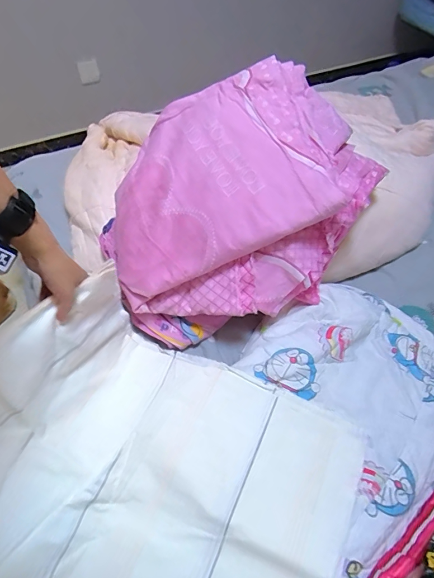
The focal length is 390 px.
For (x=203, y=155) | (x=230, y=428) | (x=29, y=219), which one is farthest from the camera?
(x=203, y=155)

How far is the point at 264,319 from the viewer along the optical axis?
74.3cm

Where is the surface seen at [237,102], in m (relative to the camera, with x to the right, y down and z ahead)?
(0.037, -0.327, 0.682)

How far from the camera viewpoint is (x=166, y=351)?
73.1cm

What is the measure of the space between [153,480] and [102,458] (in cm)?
8.7

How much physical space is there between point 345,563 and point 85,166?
3.169 feet

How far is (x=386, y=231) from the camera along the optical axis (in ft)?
2.593

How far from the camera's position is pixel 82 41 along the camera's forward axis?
84.20 inches

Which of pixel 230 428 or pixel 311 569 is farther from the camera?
pixel 230 428

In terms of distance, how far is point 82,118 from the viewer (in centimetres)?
236.9

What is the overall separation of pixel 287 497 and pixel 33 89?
2581mm

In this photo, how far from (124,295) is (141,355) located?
0.115 meters

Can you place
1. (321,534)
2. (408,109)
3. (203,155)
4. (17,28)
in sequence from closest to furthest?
(321,534) < (203,155) < (408,109) < (17,28)

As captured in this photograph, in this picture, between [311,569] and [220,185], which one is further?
[220,185]

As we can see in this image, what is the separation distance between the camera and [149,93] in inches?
87.56

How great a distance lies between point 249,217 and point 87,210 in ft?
1.423

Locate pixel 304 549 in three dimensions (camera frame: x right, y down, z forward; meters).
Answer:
(0.116, 0.346, 0.516)

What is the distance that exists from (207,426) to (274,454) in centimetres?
11.0

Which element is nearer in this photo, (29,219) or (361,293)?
(29,219)

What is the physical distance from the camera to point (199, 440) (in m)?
0.604

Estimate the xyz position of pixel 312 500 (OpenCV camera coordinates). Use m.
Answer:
(0.135, 0.299, 0.549)

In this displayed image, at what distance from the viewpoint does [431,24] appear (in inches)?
84.40

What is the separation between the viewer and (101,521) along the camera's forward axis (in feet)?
1.869
